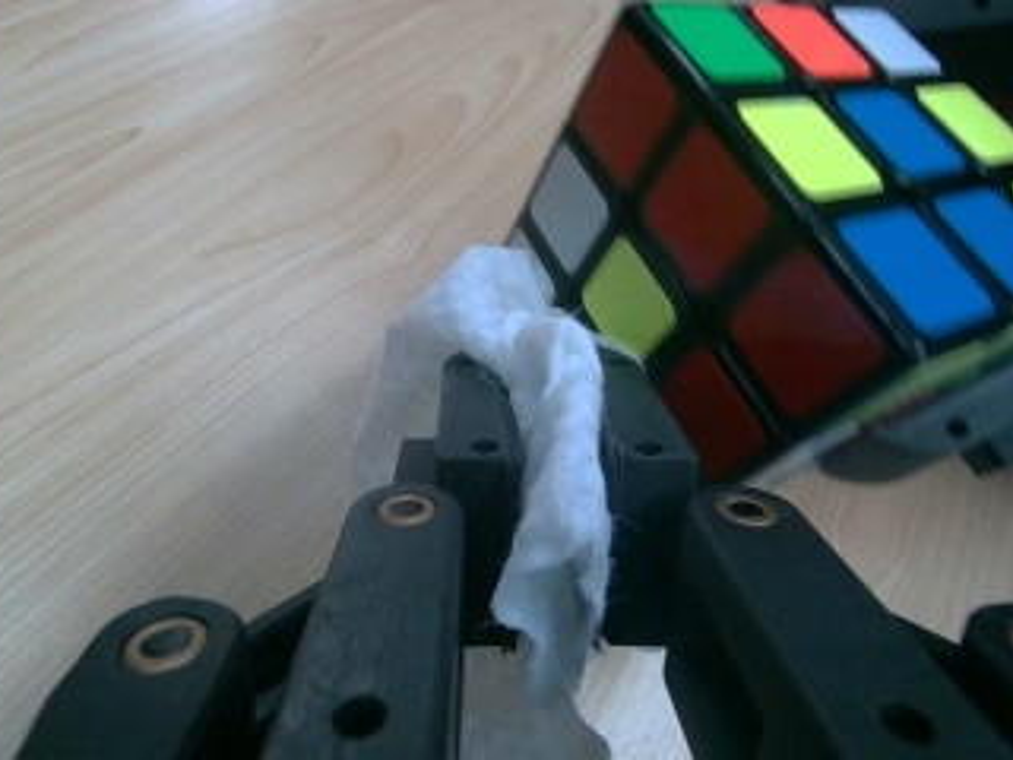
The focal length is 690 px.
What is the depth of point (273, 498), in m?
0.182
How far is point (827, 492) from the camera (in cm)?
23.1
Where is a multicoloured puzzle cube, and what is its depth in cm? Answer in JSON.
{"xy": [805, 226], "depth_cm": 7.4}
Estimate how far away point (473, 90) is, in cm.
30.5
